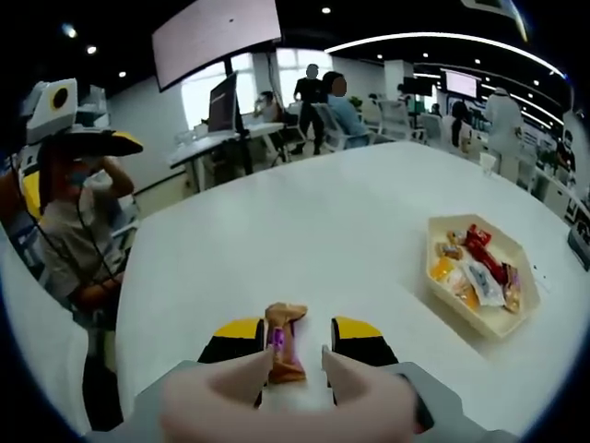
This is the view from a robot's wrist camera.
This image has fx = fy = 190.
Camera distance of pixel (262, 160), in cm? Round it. I'd estimate 236 cm.
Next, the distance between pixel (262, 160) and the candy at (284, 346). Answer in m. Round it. They're about 2.46 m apart.
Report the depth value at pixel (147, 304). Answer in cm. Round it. 20 cm, roughly.
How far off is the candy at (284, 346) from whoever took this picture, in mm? It's 138 mm away.
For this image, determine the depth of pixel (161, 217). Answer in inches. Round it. About 16 in from the camera.
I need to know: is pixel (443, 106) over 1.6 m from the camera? yes
